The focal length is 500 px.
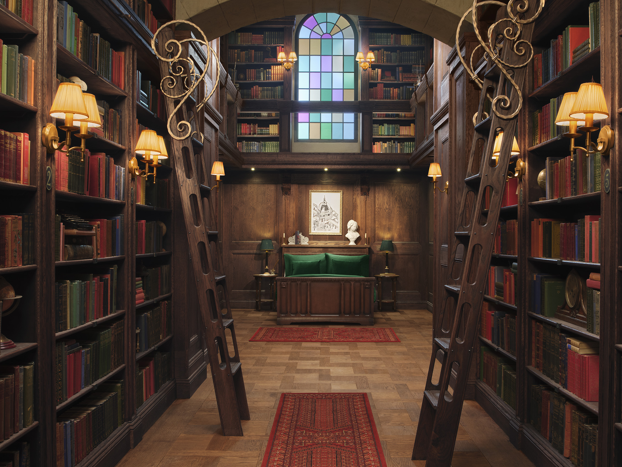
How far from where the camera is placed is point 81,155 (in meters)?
2.89

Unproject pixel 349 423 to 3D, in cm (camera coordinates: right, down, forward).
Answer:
(30, 144, 378)

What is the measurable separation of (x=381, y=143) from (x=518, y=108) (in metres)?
7.26

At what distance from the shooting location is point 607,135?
228 centimetres

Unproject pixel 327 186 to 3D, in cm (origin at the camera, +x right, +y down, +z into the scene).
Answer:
(34, -93, 986)

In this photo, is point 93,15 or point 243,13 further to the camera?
point 243,13

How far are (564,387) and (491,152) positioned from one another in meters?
1.43

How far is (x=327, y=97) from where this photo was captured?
32.1 feet

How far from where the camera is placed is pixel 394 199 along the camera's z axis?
9814mm

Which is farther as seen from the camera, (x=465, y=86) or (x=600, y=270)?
(x=465, y=86)

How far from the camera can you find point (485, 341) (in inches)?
163

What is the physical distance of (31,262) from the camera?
7.74 ft

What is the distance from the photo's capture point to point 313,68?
981 cm

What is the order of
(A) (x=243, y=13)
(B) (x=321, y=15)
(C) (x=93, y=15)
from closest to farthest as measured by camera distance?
(C) (x=93, y=15) → (A) (x=243, y=13) → (B) (x=321, y=15)

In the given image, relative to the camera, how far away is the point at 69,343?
2831mm

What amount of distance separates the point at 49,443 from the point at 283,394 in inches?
92.2

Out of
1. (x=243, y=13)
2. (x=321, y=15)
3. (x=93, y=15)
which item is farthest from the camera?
(x=321, y=15)

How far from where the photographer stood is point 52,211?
246 centimetres

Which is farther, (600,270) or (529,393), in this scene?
(529,393)

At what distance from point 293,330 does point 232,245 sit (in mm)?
2792

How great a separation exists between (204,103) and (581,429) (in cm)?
295

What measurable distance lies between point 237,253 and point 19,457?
24.8 feet

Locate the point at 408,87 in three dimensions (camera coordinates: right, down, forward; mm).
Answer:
(1917, -2851, 9596)
